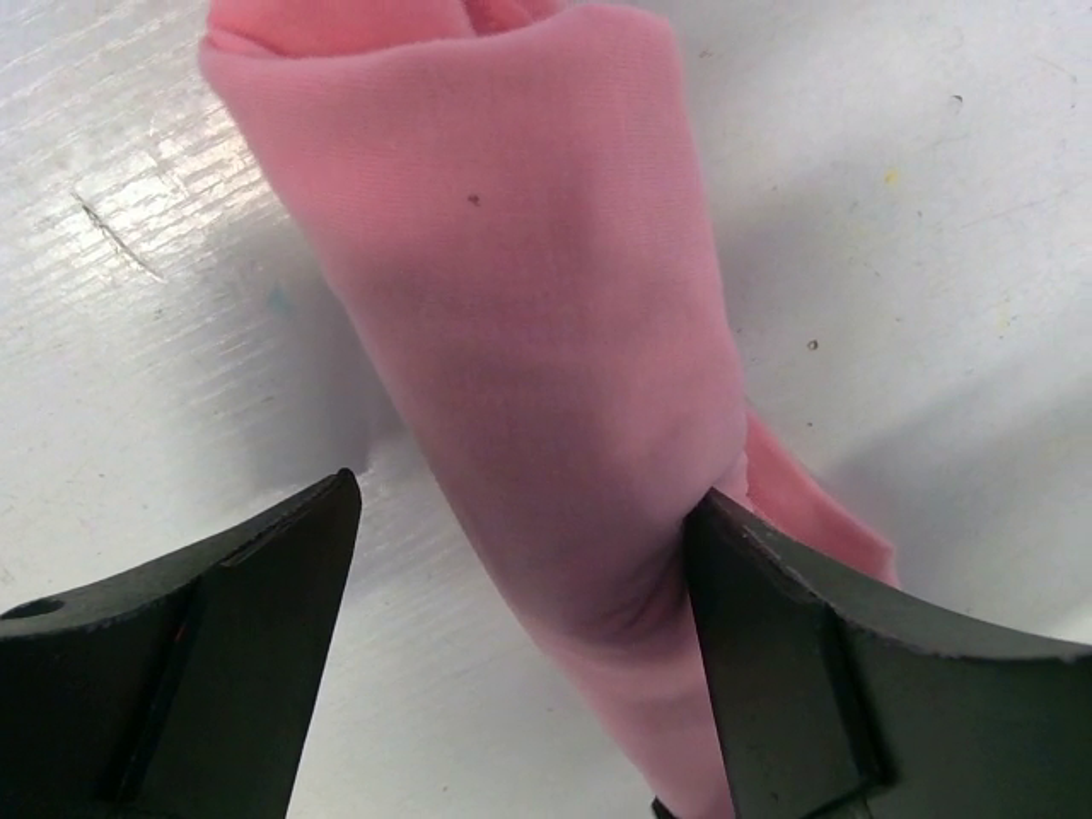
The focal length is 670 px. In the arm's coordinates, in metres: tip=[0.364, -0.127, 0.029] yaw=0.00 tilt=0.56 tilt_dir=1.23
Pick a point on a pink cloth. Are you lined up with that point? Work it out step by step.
Pink cloth: at (495, 197)
Going straight down, the gripper lands at: (517, 493)
Error right in the picture ≈ -0.004 m
Error up in the picture ≈ 0.064 m
Picture right, in the arm's axes = (cos(yaw), sin(yaw)) = (cos(0.00), sin(0.00)) = (1.000, 0.000)
Picture up, in the arm's axes = (-sin(yaw), cos(yaw)) = (0.000, 1.000)
Move = error right * picture right + error up * picture up = -0.004 * (1.000, 0.000) + 0.064 * (0.000, 1.000) = (-0.004, 0.064) m
New position = tip + move = (0.364, -0.127) + (-0.004, 0.064) = (0.360, -0.063) m
Distance to move = sqrt((-0.004)^2 + 0.064^2) = 0.064 m
Lined up (within 0.02 m)? 0.064 >= 0.02, so no
